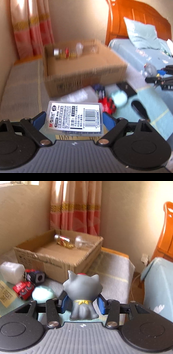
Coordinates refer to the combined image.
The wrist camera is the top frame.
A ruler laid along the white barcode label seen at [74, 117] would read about 7 cm.
